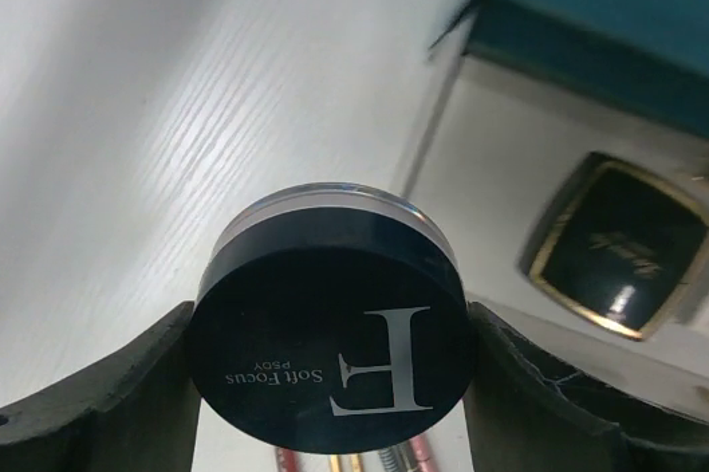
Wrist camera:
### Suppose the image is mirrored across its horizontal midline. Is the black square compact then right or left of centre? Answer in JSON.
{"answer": "right"}

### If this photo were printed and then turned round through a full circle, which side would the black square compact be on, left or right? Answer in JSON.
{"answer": "right"}

